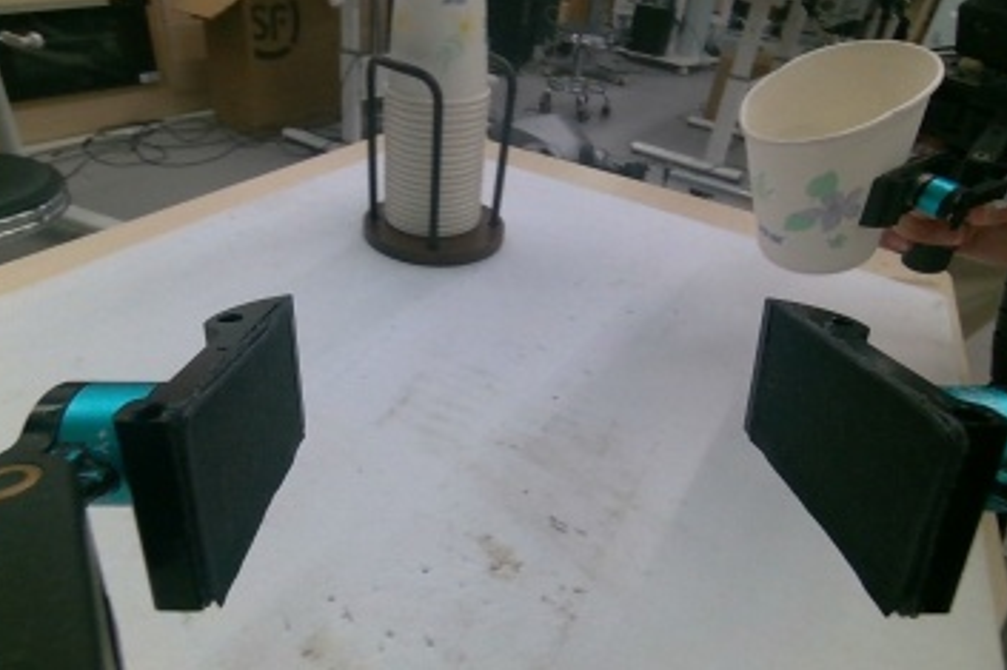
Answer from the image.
Could you tell me the width of the paper cup at [834, 109]?
=> 64 millimetres
depth from camera for the paper cup at [834, 109]
=> 281 millimetres
